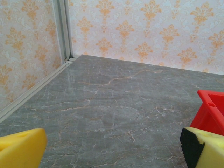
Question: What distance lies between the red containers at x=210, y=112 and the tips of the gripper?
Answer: It measures 15.1 centimetres.

